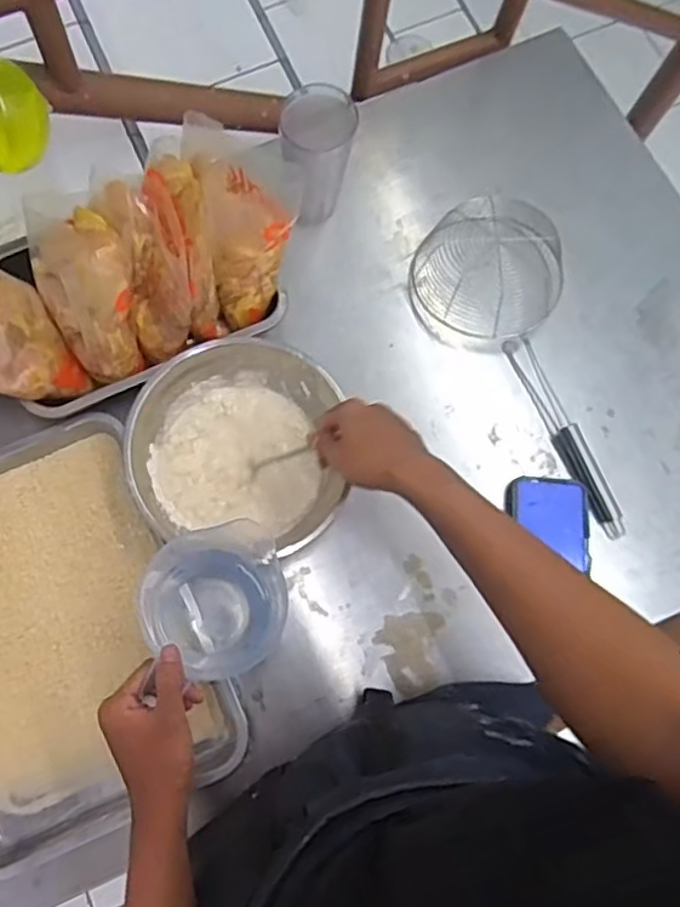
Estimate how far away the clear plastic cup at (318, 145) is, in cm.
78.0
